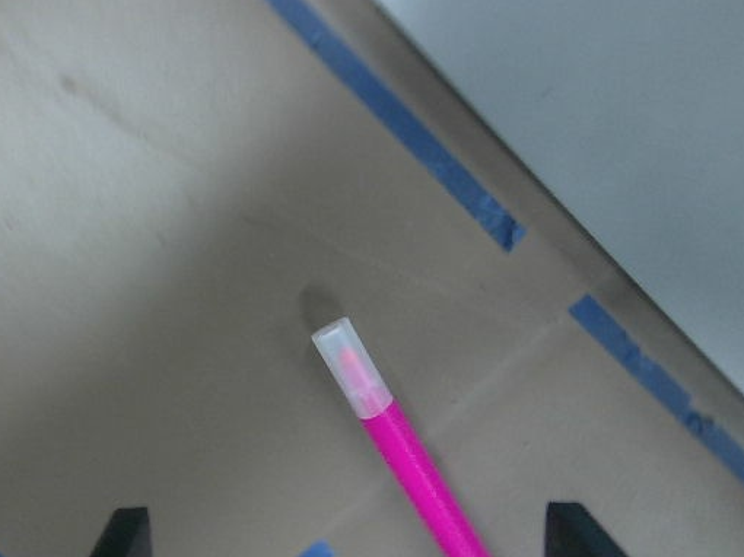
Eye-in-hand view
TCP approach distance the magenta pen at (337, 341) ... 9.6 centimeters
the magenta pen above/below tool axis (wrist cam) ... 2.3 centimeters up
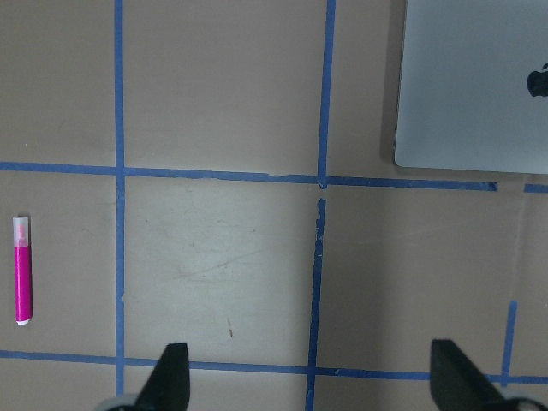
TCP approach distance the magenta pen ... 31.3 centimeters
